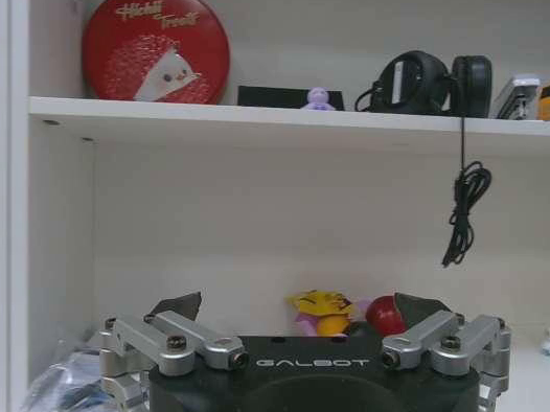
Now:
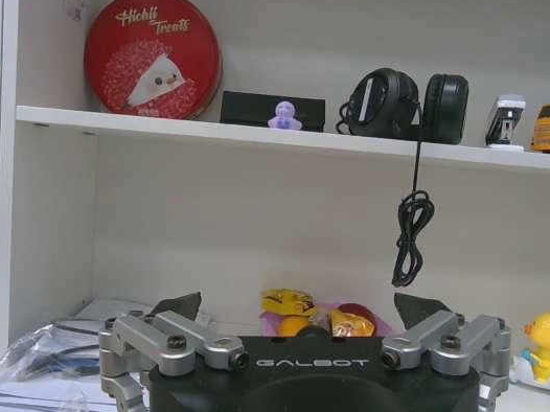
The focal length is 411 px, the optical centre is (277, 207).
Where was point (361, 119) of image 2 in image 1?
[394, 101]
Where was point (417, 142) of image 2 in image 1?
[460, 117]
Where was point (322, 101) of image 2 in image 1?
[339, 93]
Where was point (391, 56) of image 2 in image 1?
[392, 51]
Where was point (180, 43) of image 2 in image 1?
[188, 37]
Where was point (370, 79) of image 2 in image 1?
[399, 63]
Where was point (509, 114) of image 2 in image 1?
[523, 93]
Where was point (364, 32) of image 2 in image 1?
[364, 28]
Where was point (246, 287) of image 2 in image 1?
[266, 294]
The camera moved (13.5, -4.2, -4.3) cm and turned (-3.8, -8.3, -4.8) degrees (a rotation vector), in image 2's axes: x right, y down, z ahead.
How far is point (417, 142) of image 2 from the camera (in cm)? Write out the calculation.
In image 1: (460, 117)
Lens distortion: small
With the camera's turn undone = (460, 117) rotated by (3.8, 8.3, 4.8) degrees = (550, 99)
Shift in x = 550 - 417 = 133 px
Pixels from centre = 550 - 277 = 273 px
Depth = (focal length * move right - pixels from centre * move ahead) / shift = (411 * 13.5 - 273 * (-4.3)) / 133 = (5548.5 - (-1173.9)) / 133 = 6722.4 / 133 = 50.5 cm
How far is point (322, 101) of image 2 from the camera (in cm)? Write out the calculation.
In image 1: (339, 93)
Lens distortion: small
With the camera's turn undone = (339, 93) rotated by (3.8, 8.3, 4.8) degrees = (415, 67)
Shift in x = 415 - 322 = 93 px
Pixels from centre = 415 - 277 = 138 px
Depth = (focal length * move right - pixels from centre * move ahead) / shift = (411 * 13.5 - 138 * (-4.3)) / 93 = (5548.5 - (-593.4)) / 93 = 6141.9 / 93 = 66.0 cm
